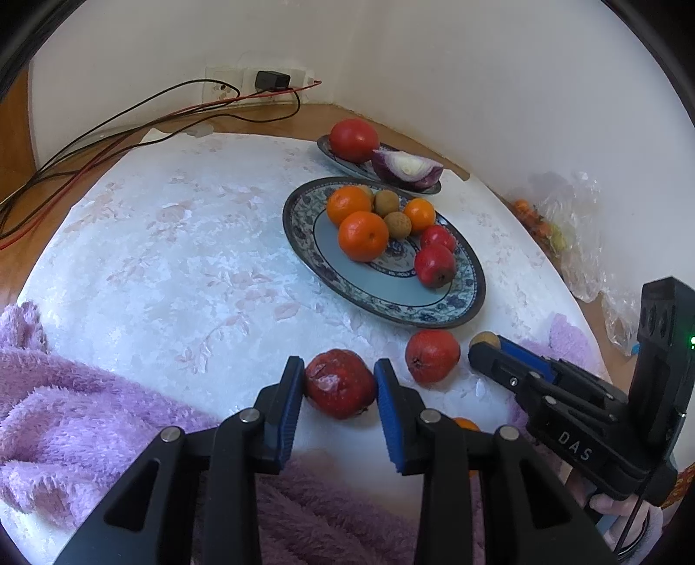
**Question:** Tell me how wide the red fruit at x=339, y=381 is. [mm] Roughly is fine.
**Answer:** ~31 millimeters.

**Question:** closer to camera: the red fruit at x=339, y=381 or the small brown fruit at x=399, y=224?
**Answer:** The red fruit.

